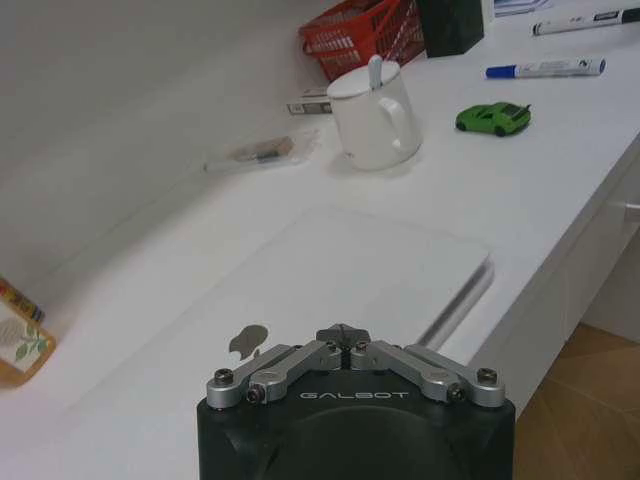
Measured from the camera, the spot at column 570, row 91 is 0.431 m away.
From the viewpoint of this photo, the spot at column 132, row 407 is 0.289 m away.
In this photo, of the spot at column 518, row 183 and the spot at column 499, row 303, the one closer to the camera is the spot at column 499, row 303.
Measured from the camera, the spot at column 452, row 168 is 0.399 m away.
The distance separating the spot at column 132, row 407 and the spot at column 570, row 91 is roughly 0.526 m.
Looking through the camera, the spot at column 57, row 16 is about 0.517 m away.
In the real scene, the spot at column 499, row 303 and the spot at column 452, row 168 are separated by 0.183 m, point to point.
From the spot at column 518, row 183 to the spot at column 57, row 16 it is 0.602 m.
